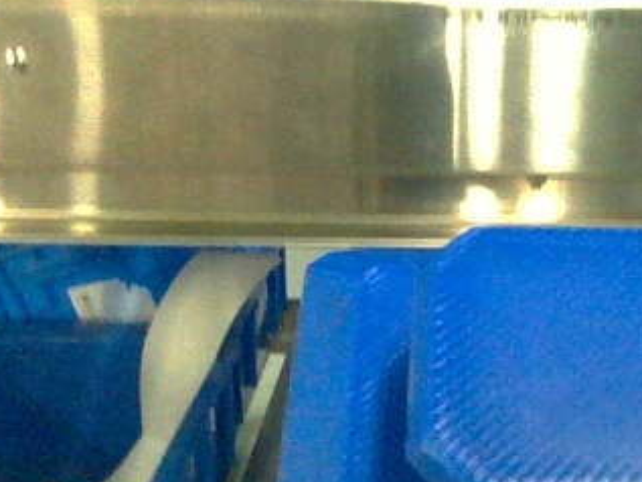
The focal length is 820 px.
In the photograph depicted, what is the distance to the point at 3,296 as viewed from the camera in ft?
3.38

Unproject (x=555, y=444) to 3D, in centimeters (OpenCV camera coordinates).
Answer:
(1.6, 1.4, 5.3)

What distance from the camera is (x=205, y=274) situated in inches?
37.89

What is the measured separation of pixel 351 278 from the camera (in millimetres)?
70

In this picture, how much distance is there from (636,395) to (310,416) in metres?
0.03

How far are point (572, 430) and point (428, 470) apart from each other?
0.01 meters

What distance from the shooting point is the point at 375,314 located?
6.8cm

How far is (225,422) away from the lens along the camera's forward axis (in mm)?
923

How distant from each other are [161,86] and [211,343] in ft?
2.10

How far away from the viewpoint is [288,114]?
0.972 feet

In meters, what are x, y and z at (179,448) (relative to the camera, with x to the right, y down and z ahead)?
(-0.123, 0.184, 0.734)

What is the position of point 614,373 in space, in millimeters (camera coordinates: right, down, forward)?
(22, 10, 58)

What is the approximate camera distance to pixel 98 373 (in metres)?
0.98

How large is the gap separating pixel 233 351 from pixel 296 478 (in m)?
0.88

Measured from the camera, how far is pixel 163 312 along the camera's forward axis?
3.125ft

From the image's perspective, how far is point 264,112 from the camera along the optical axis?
0.975ft
